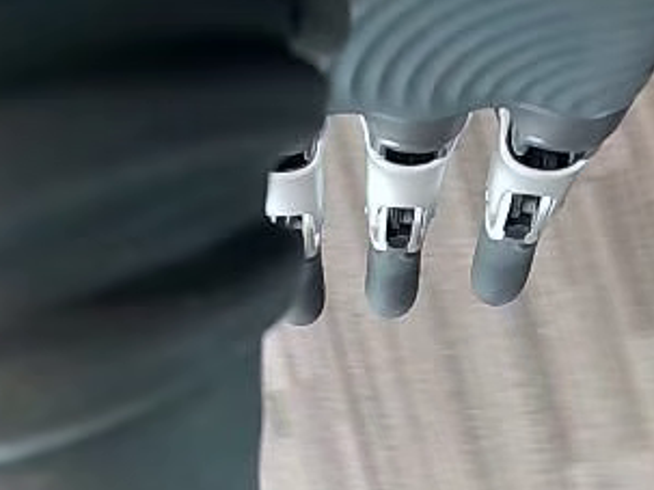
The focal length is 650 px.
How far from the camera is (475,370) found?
65.6 centimetres

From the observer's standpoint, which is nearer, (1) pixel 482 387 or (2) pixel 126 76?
(2) pixel 126 76

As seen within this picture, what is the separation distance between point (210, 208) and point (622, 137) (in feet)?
1.940

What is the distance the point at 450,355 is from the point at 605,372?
15.7 centimetres

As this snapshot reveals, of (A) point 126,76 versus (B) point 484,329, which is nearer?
(A) point 126,76

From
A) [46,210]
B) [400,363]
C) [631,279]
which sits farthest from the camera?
[400,363]

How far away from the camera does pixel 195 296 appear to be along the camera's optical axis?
0.203ft

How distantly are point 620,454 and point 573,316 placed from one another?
13.3cm

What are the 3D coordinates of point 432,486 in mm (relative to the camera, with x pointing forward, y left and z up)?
(677, -116, -262)

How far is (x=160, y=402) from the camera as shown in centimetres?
5.9

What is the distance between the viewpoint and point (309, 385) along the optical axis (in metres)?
0.780

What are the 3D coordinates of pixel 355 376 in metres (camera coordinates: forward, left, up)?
(0.744, -0.033, -0.153)

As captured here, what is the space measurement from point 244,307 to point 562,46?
6.2cm

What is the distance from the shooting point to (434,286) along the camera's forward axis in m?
0.690

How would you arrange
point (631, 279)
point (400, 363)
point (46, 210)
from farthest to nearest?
point (400, 363)
point (631, 279)
point (46, 210)

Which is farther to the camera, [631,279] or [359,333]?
[359,333]

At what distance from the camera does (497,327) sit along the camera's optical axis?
64.5 centimetres

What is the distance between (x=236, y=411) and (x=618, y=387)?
58.2 centimetres

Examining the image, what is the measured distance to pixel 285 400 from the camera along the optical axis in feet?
2.626

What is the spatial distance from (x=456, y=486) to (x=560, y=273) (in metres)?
0.248

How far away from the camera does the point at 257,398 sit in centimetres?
7.2

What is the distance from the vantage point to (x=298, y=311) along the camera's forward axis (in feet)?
0.575

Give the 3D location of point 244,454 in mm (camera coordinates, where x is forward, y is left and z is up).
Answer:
(69, 9, -23)
